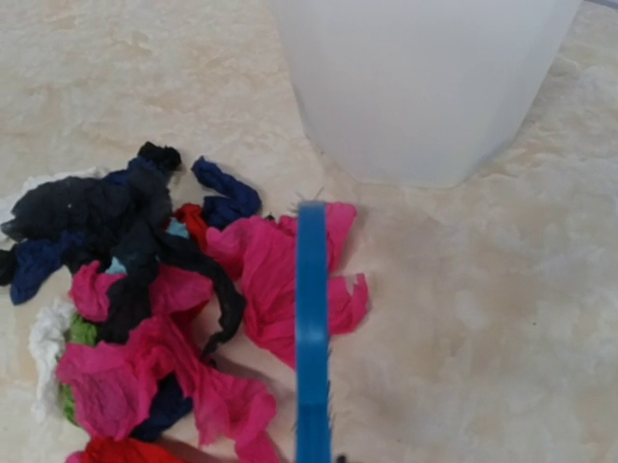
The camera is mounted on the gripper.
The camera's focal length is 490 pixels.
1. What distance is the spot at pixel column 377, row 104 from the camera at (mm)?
258
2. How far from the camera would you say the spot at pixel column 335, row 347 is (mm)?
272
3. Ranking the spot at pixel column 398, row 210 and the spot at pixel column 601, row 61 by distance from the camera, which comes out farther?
spot at pixel column 601, row 61
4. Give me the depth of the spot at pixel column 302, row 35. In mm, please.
246
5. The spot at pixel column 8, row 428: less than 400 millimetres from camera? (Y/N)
Y.
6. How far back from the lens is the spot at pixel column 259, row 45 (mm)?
421
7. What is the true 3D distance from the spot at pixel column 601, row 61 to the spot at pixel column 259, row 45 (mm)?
306
